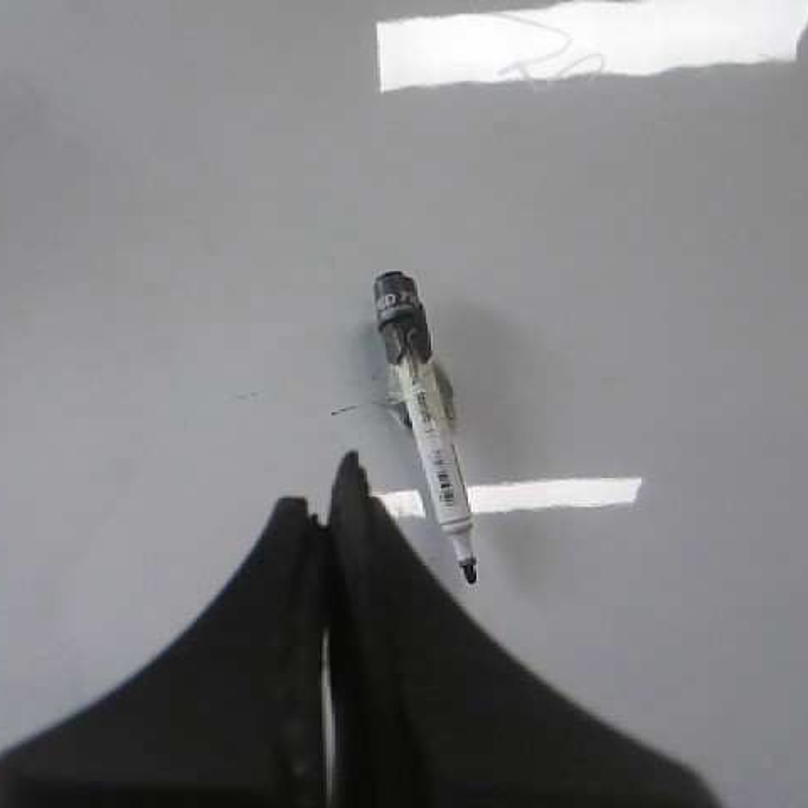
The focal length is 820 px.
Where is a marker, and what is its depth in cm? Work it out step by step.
Pixel: (401, 312)
Endpoints: (388, 272), (471, 583)
Span in pixels = √((471 - 388)² + (583 - 272)²) = 322 px
True span ≈ 13.8 cm
Depth = focal length · true span / span in pixels = 820 · 13.8 / 322 = 35.1 cm
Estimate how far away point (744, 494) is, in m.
0.370
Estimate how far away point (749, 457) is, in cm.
37.4
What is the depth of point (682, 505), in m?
0.369
